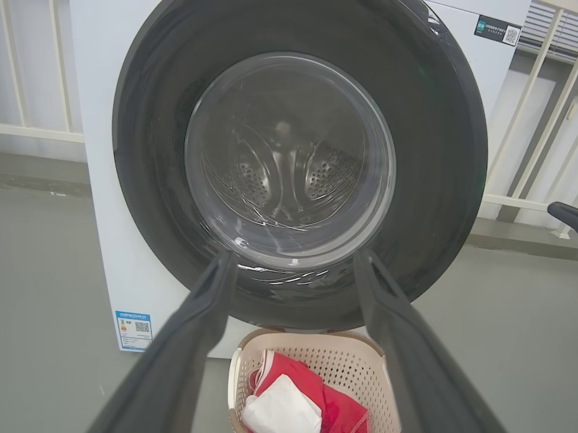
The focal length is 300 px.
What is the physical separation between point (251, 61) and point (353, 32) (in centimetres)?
13.8

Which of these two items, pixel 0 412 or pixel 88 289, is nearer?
pixel 0 412

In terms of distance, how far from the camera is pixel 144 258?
1.769 feet

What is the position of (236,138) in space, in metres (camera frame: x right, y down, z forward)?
(-0.081, -0.125, 0.476)

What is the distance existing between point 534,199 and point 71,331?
224.9 cm

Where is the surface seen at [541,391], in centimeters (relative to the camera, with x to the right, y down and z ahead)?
(67.8, 46.8, 70.4)

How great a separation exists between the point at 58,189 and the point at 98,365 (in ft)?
3.505

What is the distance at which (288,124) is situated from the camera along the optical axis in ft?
1.526

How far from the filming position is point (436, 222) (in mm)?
380

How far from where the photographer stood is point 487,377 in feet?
2.391

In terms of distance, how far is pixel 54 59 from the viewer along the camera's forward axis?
49.74 inches

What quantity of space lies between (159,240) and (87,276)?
580 mm

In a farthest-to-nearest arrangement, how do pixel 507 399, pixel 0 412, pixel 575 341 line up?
pixel 575 341
pixel 507 399
pixel 0 412

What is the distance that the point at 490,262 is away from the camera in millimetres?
1347

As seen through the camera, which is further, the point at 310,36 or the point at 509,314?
the point at 509,314

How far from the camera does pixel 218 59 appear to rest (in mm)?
400

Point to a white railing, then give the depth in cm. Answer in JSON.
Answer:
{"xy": [572, 90], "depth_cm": 140.8}

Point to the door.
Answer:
[438,150]

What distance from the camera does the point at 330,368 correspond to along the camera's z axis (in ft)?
2.074
